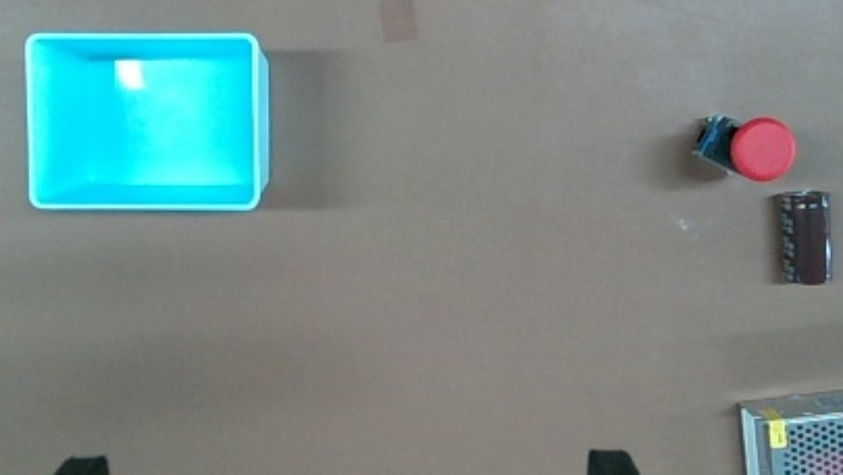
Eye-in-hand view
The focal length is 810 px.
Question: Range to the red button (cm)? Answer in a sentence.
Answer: In this image, the depth of the red button is roughly 47.8 centimeters.

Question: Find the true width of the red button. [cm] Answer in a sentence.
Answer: The estimated width of the red button is 3.9 centimeters.

